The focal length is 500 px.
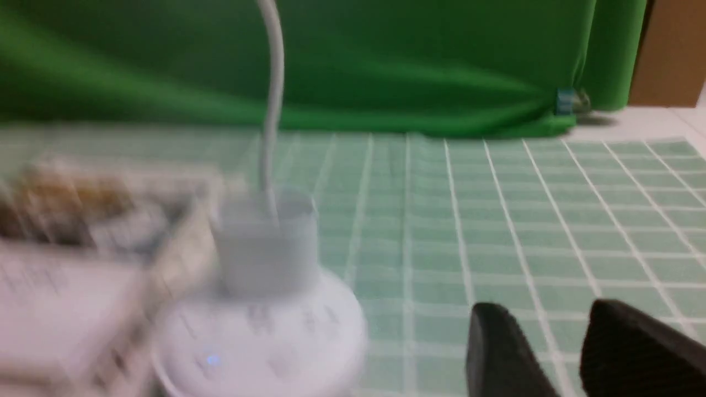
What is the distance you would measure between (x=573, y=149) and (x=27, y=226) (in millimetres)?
584

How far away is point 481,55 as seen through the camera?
639 millimetres

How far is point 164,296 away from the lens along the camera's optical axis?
1.215 feet

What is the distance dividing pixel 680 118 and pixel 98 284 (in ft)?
2.440

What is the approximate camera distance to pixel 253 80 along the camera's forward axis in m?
0.668

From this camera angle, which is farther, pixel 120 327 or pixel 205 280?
pixel 205 280

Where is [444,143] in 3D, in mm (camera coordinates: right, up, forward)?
(105, 83, 644)

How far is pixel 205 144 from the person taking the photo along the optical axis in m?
0.644

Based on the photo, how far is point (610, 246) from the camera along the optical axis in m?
0.449

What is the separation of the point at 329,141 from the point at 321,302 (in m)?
0.347

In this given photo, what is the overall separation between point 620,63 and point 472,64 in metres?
0.192

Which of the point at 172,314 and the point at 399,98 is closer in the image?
the point at 172,314

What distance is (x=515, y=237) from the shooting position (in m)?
0.464

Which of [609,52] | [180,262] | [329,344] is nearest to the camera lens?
[329,344]

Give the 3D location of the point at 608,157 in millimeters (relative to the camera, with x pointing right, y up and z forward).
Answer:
(294, 60, 603)

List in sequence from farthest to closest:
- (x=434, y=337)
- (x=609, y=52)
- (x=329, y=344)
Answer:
1. (x=609, y=52)
2. (x=434, y=337)
3. (x=329, y=344)

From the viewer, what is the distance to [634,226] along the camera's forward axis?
475mm

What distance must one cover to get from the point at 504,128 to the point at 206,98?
40.2cm

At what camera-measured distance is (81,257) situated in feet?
1.249

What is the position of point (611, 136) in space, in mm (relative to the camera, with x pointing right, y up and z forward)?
(323, 93, 655)

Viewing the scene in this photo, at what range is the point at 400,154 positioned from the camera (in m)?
0.619

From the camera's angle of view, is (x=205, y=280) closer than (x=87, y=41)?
Yes

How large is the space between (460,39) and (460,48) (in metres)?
0.010
